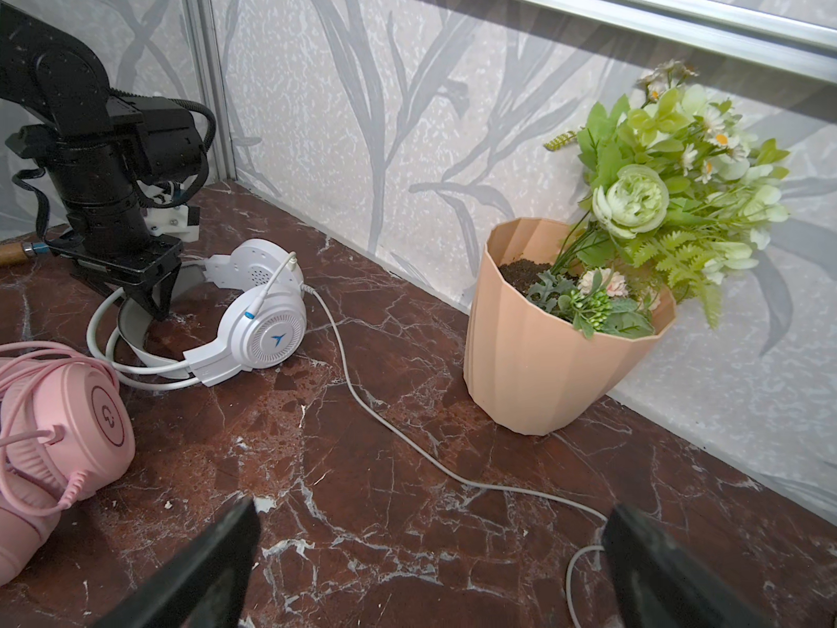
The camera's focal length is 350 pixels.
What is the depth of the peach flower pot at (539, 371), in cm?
33.1
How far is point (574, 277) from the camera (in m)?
0.448
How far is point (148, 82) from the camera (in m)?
0.610
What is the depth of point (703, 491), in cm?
42.4
